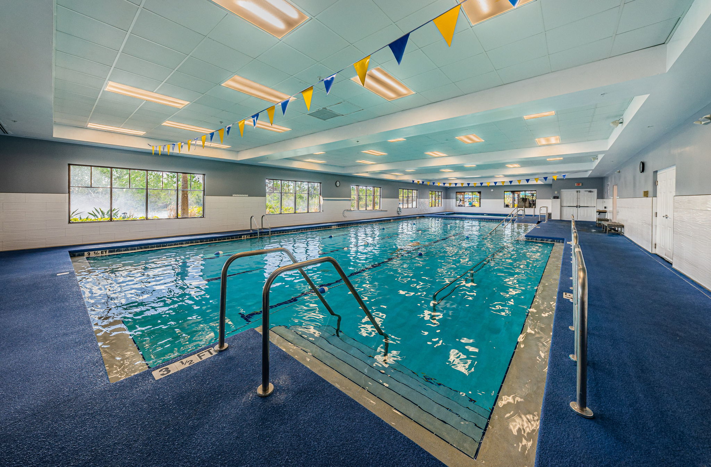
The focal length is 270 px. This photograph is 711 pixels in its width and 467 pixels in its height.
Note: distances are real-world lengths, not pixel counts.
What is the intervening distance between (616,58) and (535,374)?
4.21 meters

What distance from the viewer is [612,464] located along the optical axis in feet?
3.87

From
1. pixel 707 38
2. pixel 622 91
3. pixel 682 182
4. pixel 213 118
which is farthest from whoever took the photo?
pixel 213 118

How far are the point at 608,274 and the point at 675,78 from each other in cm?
284

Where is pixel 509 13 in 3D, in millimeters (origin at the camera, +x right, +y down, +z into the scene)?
(1612, -2299, 2787)

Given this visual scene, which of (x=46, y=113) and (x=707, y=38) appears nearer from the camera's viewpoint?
(x=707, y=38)

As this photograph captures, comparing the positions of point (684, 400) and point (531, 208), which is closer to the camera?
point (684, 400)

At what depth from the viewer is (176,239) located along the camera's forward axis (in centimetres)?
862

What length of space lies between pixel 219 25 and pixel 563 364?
460cm

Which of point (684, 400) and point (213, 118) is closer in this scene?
point (684, 400)

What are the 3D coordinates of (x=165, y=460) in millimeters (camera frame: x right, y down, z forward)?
(-844, 1009, 1187)

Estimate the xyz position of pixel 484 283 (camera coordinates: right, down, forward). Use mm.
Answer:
(2299, 893, 4770)

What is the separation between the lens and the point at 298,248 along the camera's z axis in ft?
26.7

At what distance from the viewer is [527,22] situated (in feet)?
9.58

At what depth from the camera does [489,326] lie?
124 inches

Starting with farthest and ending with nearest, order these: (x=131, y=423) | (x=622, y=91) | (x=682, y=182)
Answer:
(x=682, y=182) → (x=622, y=91) → (x=131, y=423)

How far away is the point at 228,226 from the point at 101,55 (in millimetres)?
7921

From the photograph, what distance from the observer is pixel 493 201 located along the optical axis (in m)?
23.5

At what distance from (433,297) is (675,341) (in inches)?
92.9

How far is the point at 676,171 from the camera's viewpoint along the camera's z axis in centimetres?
479

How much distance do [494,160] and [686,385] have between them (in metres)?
10.4

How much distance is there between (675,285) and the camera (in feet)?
12.3

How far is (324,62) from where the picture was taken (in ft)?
12.0
